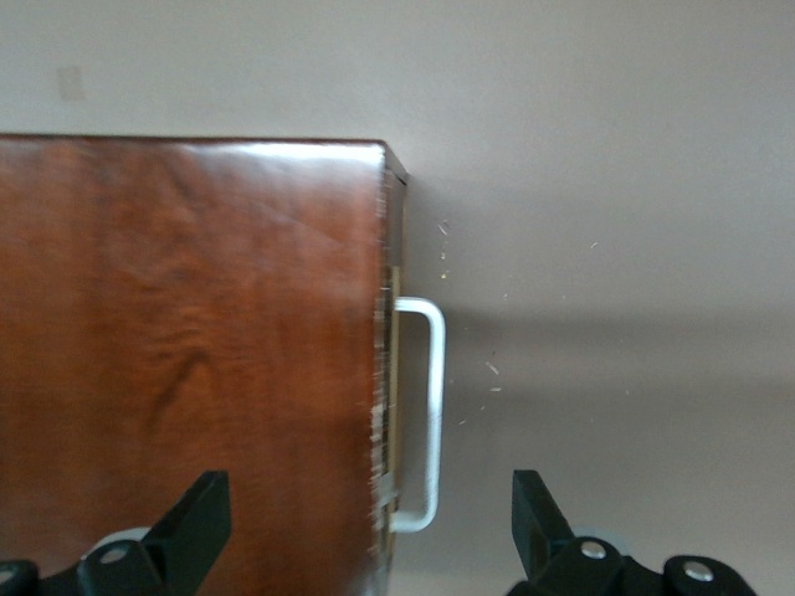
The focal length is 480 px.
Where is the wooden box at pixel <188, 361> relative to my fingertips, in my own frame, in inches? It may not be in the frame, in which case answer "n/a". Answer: 4.3 in to the left, 0.8 in up, 4.1 in forward
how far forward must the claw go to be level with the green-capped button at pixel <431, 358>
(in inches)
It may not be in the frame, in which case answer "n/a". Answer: n/a
